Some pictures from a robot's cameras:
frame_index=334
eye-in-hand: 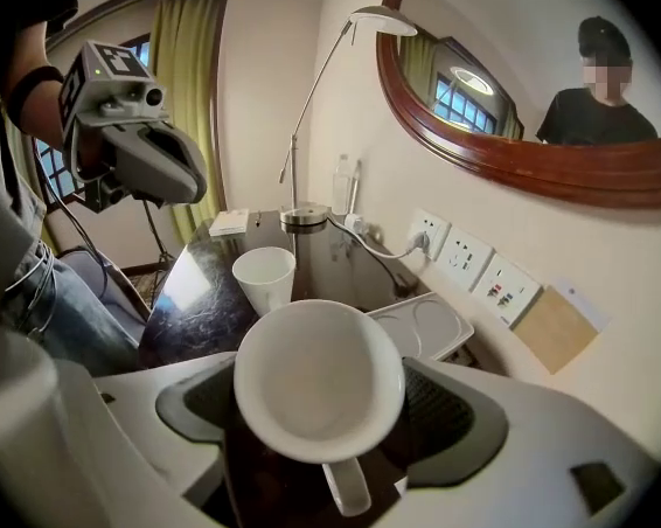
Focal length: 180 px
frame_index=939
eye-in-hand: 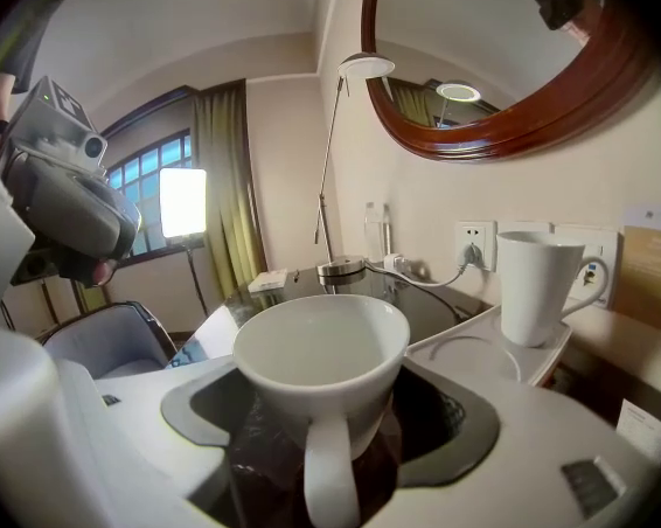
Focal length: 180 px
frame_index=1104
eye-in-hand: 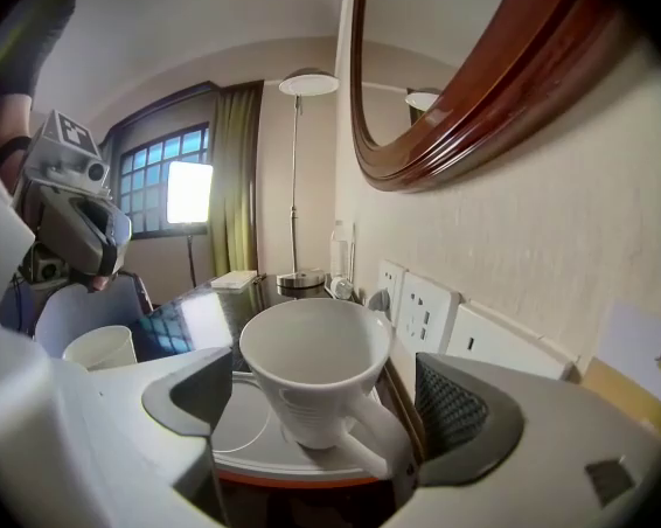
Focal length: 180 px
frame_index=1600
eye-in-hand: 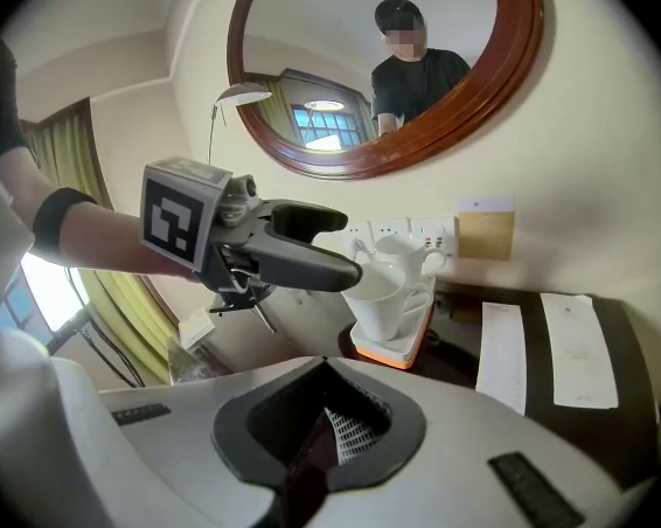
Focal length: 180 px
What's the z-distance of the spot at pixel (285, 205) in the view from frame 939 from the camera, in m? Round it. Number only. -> 1.18
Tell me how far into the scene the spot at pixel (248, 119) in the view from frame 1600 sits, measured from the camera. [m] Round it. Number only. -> 0.44
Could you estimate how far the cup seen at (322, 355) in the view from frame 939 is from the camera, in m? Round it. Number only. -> 0.10
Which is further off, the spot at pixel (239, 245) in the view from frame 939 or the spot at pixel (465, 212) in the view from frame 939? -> spot at pixel (239, 245) in the view from frame 939
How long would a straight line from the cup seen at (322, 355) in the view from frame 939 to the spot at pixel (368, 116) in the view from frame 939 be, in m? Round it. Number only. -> 0.80
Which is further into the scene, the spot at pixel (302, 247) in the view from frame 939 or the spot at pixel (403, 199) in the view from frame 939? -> spot at pixel (302, 247) in the view from frame 939
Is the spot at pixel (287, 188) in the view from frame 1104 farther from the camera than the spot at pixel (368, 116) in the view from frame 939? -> Yes.
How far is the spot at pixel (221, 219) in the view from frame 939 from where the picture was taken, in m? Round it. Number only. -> 1.21
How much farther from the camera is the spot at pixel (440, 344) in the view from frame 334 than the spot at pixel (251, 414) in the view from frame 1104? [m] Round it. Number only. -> 0.08
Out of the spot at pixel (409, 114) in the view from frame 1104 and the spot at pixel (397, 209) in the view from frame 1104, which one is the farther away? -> spot at pixel (397, 209) in the view from frame 1104
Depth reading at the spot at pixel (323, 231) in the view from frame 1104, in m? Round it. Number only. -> 1.27
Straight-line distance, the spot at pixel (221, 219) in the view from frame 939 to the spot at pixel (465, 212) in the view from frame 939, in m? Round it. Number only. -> 1.47
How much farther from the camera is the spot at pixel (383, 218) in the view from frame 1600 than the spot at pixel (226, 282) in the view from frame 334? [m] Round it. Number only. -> 0.06
